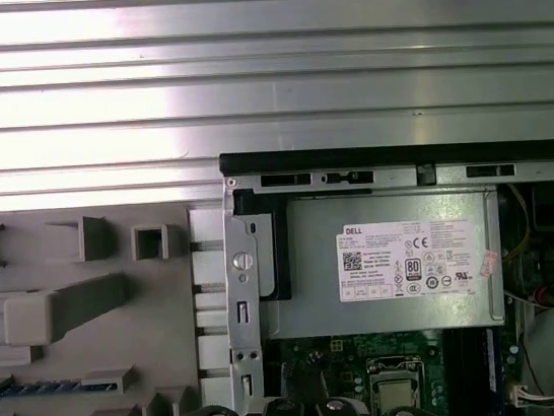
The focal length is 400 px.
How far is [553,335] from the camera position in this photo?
0.37 metres

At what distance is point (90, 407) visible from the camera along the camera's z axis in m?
0.36

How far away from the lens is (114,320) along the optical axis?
364 mm

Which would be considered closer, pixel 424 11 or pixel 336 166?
pixel 336 166

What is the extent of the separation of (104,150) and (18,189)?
0.290ft

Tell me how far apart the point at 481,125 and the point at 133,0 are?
1.172 ft

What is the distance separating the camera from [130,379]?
35.6cm

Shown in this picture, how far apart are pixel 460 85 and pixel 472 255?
23.4 centimetres

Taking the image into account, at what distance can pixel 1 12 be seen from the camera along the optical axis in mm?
387

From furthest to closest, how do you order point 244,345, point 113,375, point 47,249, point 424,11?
1. point 424,11
2. point 47,249
3. point 113,375
4. point 244,345

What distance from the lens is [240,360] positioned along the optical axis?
20.5cm

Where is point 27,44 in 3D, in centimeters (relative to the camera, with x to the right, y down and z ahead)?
(-23.8, -15.7, 38.6)

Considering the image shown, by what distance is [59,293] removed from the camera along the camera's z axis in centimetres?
24.6

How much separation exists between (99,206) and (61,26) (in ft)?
0.58

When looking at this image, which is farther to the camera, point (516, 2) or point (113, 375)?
point (516, 2)

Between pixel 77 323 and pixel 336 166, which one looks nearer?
pixel 336 166

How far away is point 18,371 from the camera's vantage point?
1.177ft

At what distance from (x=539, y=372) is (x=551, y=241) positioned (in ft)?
0.44

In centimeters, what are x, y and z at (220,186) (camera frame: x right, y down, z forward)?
(-5.3, -2.0, 38.0)

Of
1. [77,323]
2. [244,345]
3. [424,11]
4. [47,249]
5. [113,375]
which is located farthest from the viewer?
[424,11]

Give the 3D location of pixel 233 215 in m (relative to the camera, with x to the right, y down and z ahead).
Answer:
(-0.022, 0.004, 0.210)

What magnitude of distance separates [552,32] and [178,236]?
41.3 centimetres

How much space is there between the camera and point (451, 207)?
22.5 cm
